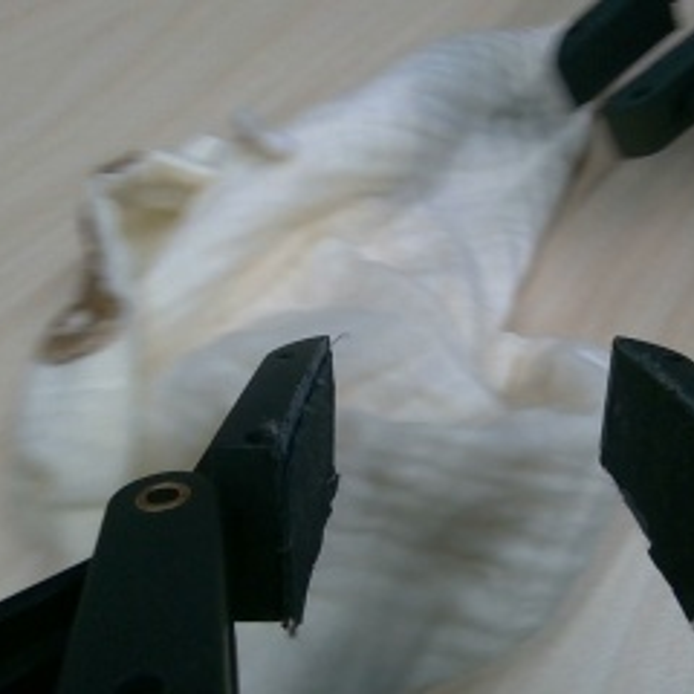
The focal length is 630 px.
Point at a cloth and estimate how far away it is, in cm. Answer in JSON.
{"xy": [345, 224], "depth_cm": 19.2}
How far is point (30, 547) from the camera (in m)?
0.146
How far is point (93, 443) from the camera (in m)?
0.141
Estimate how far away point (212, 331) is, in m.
0.166
